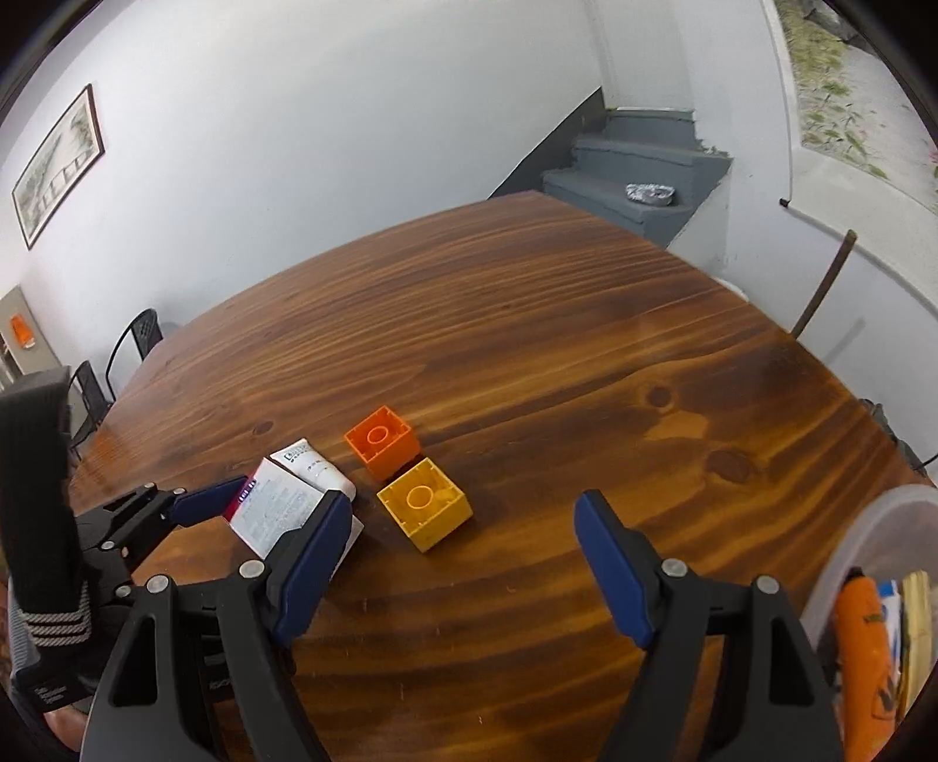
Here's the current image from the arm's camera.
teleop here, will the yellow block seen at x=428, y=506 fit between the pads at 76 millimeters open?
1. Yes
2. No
1.
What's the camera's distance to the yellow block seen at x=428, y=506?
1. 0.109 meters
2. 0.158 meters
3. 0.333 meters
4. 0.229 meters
2.
